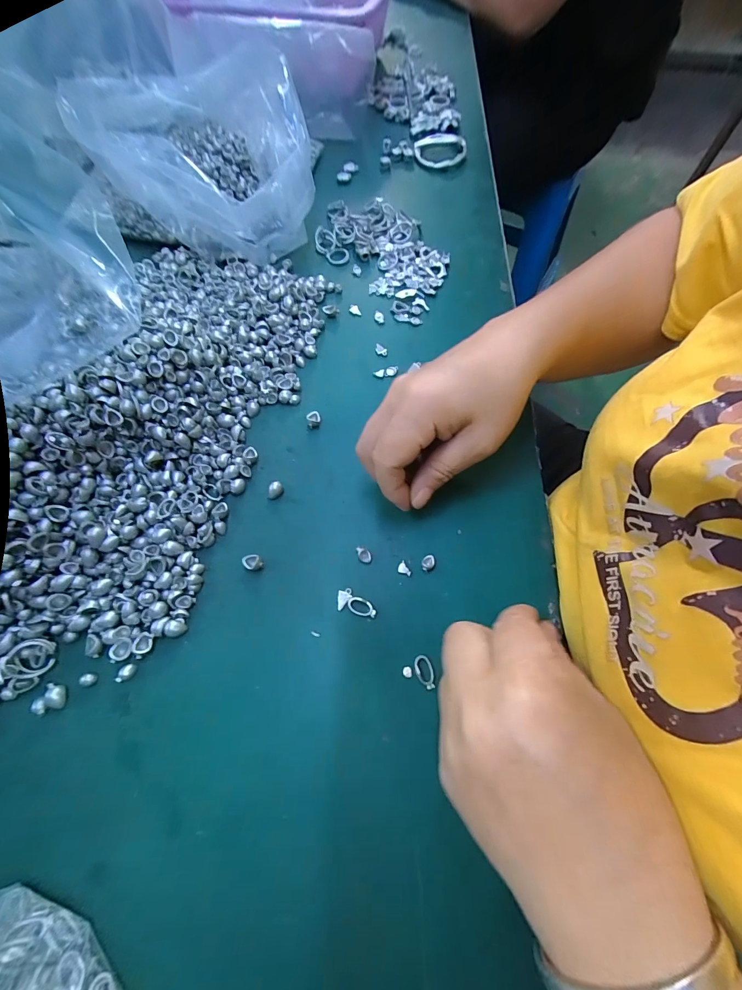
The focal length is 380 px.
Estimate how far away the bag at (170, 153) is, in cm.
35.9
